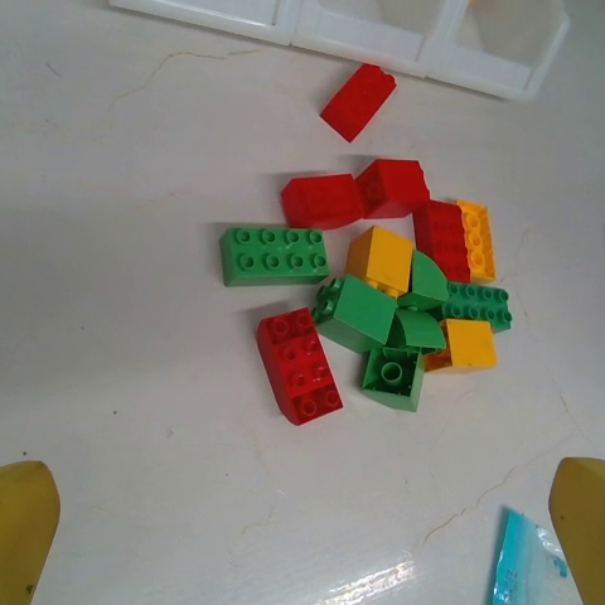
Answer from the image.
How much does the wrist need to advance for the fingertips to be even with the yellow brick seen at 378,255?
22.9 centimeters
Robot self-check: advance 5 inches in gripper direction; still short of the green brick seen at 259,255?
yes
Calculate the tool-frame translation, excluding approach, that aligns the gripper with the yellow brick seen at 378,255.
5.1 centimeters right; 3.8 centimeters down
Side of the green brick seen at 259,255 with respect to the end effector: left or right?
left
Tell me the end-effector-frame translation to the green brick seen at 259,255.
2.4 centimeters left; 3.0 centimeters down; 20.7 centimeters forward
